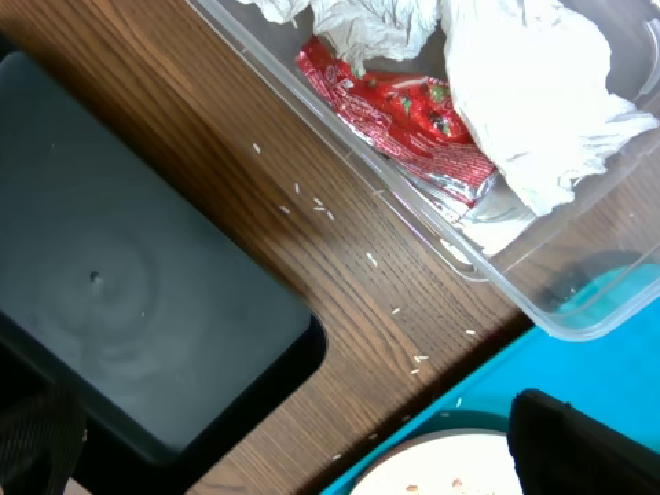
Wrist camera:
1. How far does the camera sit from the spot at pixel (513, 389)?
Approximately 30.6 cm.
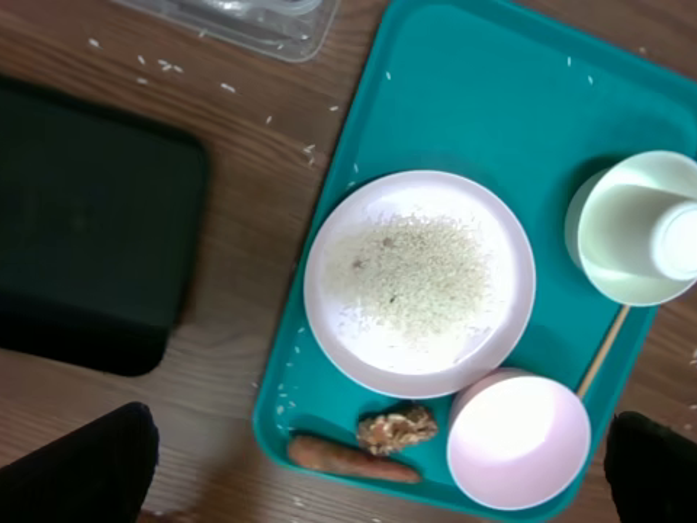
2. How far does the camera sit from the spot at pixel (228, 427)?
Approximately 41.4 cm.
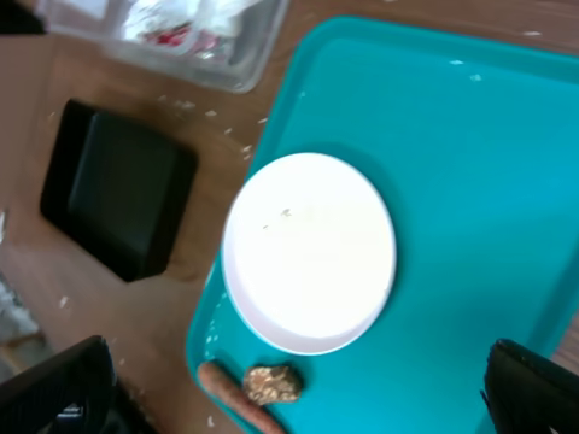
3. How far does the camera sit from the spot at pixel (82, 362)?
Approximately 8.3 cm.
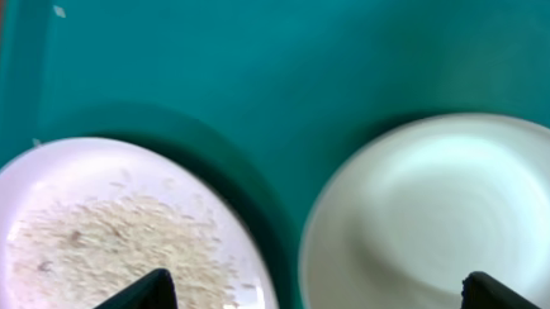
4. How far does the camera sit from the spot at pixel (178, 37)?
Approximately 21.2 cm.
